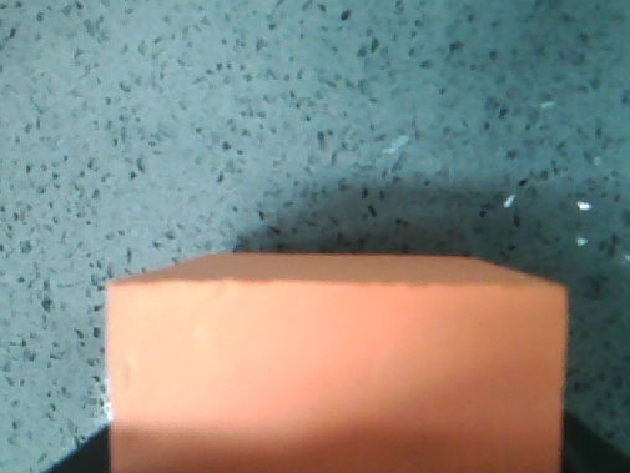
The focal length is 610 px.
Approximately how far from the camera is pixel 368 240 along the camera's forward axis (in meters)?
0.14

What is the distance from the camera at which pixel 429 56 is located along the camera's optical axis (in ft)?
0.47

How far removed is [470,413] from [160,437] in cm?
4.0

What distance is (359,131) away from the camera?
0.14m

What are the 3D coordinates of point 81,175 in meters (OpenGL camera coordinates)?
(-0.057, 0.015, -0.153)

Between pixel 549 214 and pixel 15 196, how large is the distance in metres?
0.13

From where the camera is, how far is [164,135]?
151 millimetres

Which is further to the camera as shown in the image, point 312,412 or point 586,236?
point 586,236

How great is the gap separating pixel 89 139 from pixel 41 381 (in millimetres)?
60

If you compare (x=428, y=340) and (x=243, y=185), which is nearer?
(x=428, y=340)

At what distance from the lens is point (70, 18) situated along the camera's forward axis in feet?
0.51

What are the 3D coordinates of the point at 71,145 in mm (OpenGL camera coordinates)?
(-60, 22, -154)

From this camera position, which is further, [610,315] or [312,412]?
[610,315]

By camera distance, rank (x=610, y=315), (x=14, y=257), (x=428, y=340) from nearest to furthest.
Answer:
1. (x=428, y=340)
2. (x=610, y=315)
3. (x=14, y=257)

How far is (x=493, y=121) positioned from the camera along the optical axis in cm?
14.0

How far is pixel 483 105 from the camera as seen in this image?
140 mm

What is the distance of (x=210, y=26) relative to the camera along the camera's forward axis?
0.15m

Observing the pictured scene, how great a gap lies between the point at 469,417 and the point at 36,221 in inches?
4.76

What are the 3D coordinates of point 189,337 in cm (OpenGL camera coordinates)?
(-1.6, -1.3, -8.1)

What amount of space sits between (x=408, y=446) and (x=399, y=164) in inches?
3.12

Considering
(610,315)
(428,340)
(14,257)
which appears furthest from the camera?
(14,257)

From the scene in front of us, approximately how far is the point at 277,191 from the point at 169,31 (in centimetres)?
4.7

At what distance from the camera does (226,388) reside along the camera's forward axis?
7.9 cm
